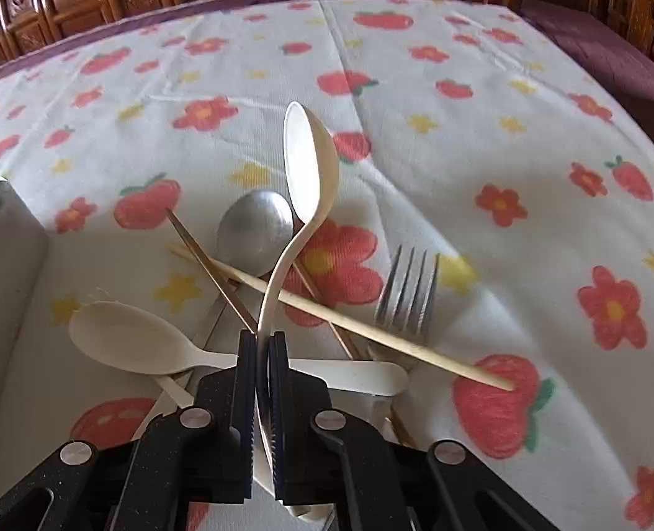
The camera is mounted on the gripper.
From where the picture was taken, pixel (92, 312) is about 17.1 cm away.
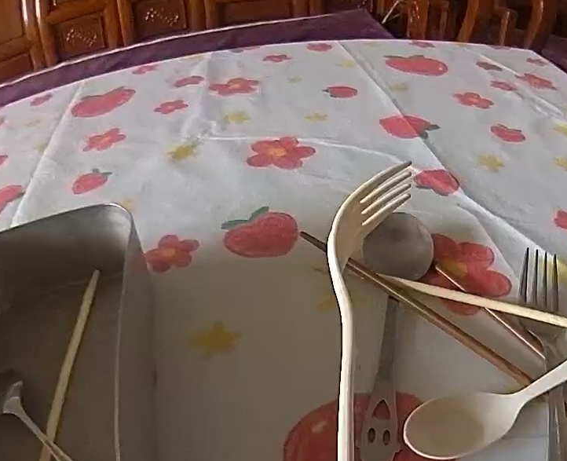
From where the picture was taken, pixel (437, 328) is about 24.9 cm away.
